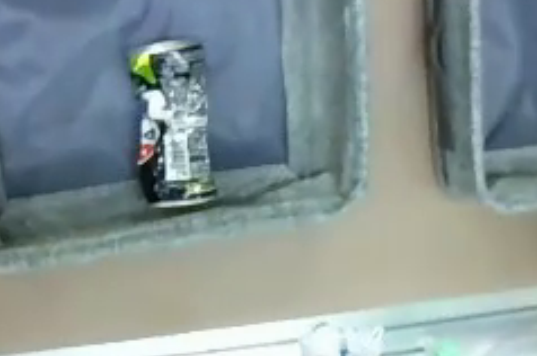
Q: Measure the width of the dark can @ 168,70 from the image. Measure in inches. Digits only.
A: 1.8
